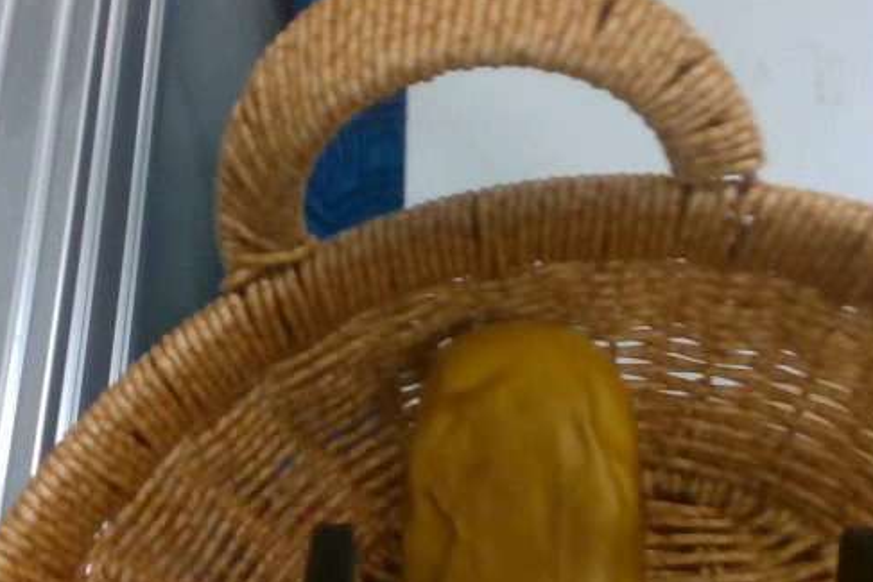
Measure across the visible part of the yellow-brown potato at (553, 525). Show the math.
Real size ≈ 4.7 cm
Endpoints: (406, 530), (643, 523)
Size in the image = sqrt((643 - 406)^2 + (530 - 523)^2) = 237 px
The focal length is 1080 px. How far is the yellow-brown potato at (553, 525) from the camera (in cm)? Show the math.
Distance from the camera = focal length * real size / size in the image = 1080 * 4.7 / 237 = 21.4 cm
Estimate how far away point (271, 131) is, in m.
0.20
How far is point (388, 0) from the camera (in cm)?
18.4
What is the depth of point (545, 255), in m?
0.22
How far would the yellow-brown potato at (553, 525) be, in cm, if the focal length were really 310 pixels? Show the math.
Distance from the camera = focal length * real size / size in the image = 310 * 4.7 / 237 = 6.1 cm
